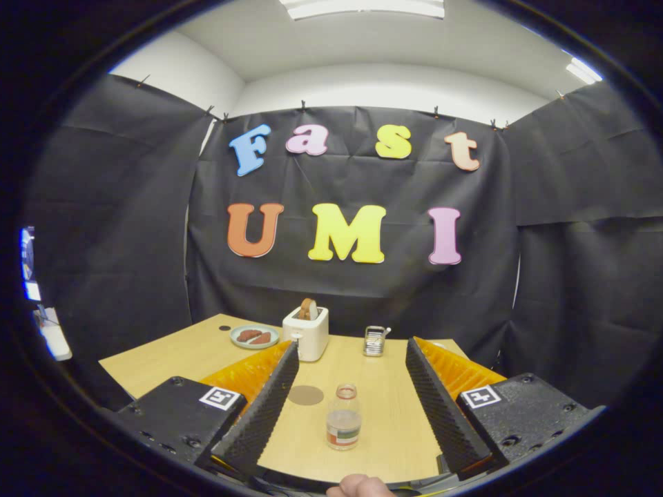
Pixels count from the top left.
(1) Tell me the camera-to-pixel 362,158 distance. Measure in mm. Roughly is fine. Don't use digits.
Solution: One thousand one hundred one millimetres
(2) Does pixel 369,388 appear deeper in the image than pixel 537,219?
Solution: No
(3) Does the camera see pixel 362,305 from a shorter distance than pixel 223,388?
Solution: No
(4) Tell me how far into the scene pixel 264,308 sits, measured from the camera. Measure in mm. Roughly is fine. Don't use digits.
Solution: One thousand ninety-two millimetres
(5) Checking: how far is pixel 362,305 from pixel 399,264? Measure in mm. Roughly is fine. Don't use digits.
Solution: Two hundred seventy-six millimetres
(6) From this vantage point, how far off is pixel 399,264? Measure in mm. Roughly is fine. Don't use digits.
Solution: Nine hundred ninety-six millimetres
